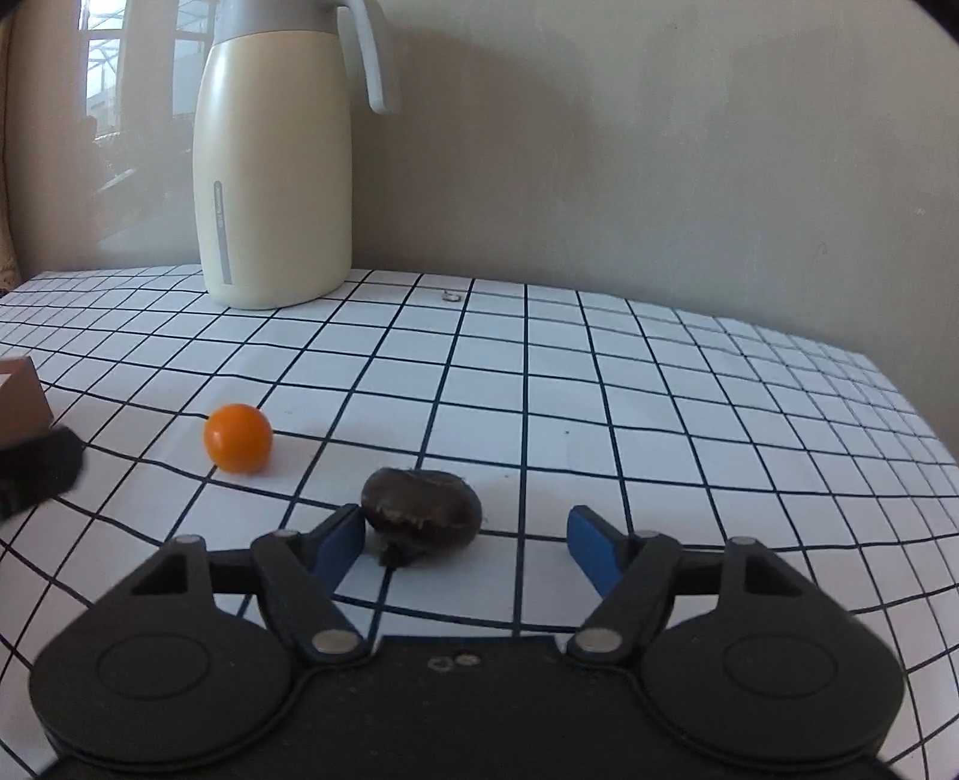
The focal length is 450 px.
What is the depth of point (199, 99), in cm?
23.1
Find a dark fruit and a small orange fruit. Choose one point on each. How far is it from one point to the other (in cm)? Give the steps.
Dark fruit: pixel (427, 513), depth ≈ 14.2 cm
Small orange fruit: pixel (238, 434), depth ≈ 16.9 cm
Difference in the image plane ≈ 8.6 cm
Depth difference = 16.9 − 14.2 = 2.7 cm
Total distance = √(difference in the image plane² + depth difference²) = √(8.6² + 2.7²) = 9.0 cm
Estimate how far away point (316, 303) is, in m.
0.329
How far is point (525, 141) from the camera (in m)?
0.336
